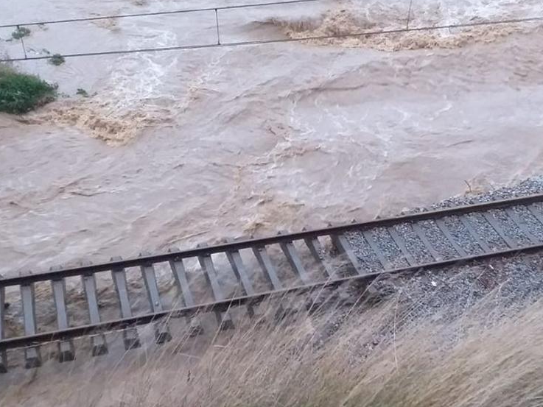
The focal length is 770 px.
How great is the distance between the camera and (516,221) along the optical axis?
8278 millimetres

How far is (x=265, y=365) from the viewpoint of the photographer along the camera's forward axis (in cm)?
497

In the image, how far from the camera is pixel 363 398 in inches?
170

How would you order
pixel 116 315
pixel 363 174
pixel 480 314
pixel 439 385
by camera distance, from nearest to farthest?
pixel 439 385
pixel 480 314
pixel 116 315
pixel 363 174

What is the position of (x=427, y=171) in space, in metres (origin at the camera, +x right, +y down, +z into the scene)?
(2.03, -0.42, 9.93)

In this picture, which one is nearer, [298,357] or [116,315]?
[298,357]

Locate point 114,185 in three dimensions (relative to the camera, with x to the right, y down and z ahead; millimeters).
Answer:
(-1996, -233, 9963)

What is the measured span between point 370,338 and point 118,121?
638 cm

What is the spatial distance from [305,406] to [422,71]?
8990mm

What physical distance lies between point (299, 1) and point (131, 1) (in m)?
3.51

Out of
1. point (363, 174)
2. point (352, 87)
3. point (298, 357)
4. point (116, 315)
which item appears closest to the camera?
point (298, 357)

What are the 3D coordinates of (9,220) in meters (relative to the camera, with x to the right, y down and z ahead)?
(-3.11, 0.20, 9.36)

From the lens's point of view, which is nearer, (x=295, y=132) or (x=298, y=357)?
(x=298, y=357)

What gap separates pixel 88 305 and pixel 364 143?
4718mm

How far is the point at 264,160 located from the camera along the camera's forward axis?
10299 millimetres

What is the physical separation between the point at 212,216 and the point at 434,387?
5298mm

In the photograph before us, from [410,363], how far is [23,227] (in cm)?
590

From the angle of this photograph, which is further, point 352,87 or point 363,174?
point 352,87

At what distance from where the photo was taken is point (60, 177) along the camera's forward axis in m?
10.1

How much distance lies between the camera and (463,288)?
7.31 meters

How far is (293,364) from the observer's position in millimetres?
4951

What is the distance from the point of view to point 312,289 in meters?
7.36

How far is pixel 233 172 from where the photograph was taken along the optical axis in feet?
33.2
